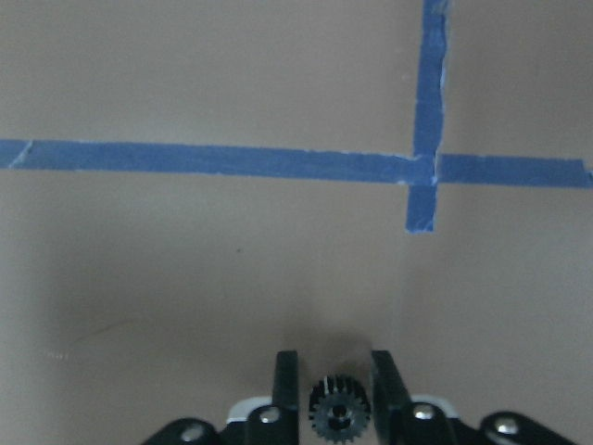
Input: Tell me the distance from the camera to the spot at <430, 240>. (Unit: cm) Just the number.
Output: 15.1
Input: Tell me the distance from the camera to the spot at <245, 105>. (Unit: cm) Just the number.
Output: 14.5
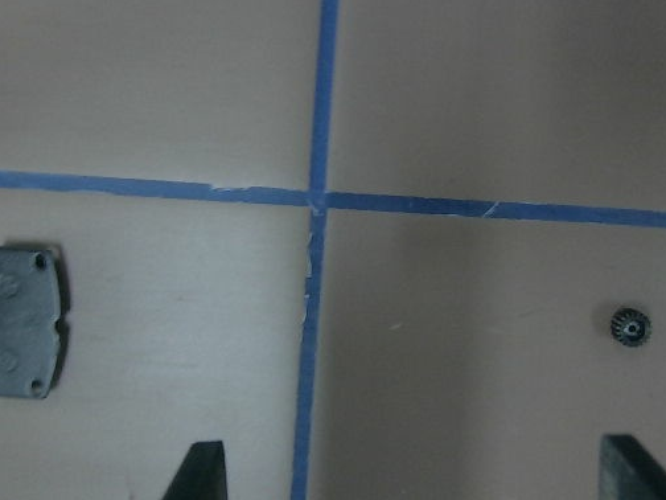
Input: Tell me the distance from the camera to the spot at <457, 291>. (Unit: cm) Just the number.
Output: 36.8
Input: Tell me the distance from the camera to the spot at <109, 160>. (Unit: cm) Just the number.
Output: 36.4
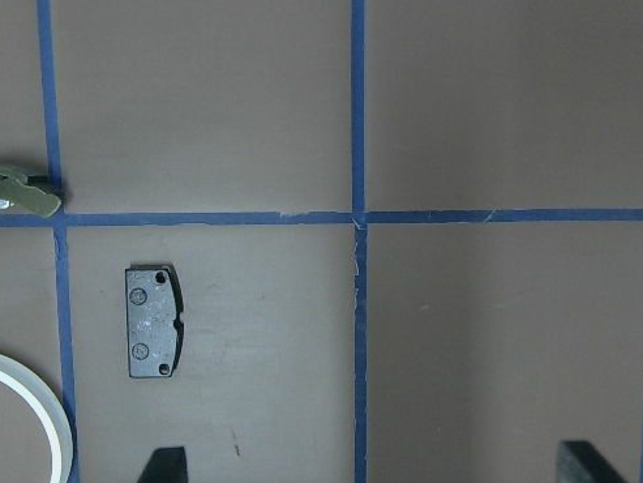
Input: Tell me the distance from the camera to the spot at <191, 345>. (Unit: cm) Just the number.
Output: 49.4
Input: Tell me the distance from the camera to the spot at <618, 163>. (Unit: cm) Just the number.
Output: 47.6
